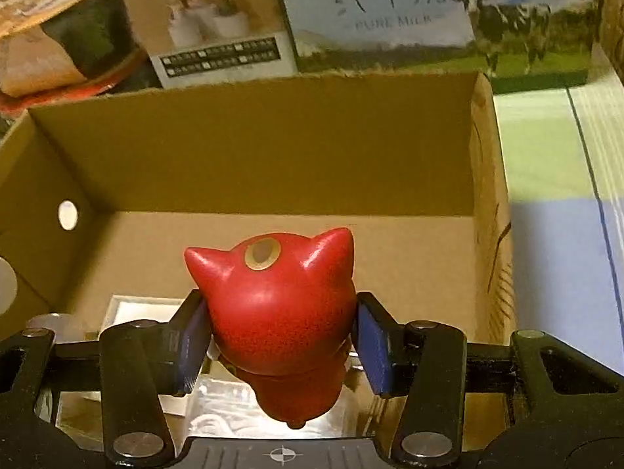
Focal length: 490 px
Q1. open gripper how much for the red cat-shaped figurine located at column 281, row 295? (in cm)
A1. About 3.6 cm, judging by the image.

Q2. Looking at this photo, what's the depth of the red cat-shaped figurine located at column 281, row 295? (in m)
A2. Approximately 0.117 m.

